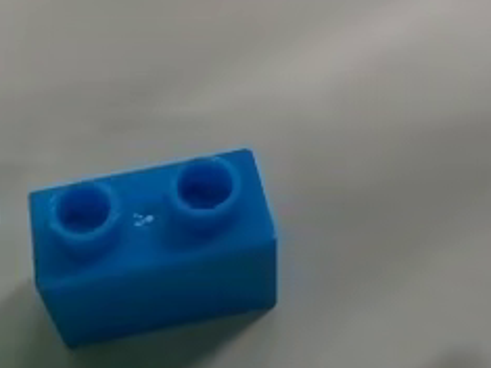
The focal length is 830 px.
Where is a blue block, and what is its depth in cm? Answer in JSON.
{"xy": [153, 247], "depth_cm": 10.3}
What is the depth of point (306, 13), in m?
0.148
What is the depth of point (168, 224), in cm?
10.4
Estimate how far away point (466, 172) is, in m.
0.125
